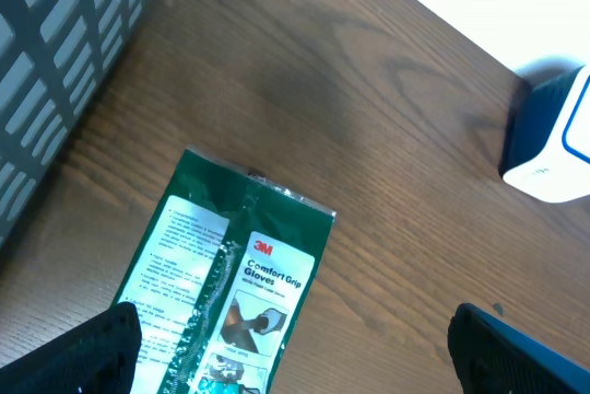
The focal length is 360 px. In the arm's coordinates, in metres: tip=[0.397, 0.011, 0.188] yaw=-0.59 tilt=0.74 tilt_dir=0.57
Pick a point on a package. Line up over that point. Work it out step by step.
Package: pixel (220, 275)
Where the gripper would land: (206, 289)
Offset right in the image ~ 0.010 m
Offset up in the image ~ 0.010 m
Image right, in the arm's axes = (cos(yaw), sin(yaw)) = (cos(-0.59), sin(-0.59)) = (0.831, -0.556)
Image up, in the arm's axes = (-sin(yaw), cos(yaw)) = (0.556, 0.831)
Move = offset right * image right + offset up * image up = 0.010 * (0.831, -0.556) + 0.010 * (0.556, 0.831) = (0.014, 0.003) m
New position = tip + move = (0.397, 0.011) + (0.014, 0.003) = (0.411, 0.014) m
Distance to move = sqrt(0.014**2 + 0.003**2) = 0.014 m
Lined up to begin with (within 0.02 m)? 0.014 < 0.02, so yes
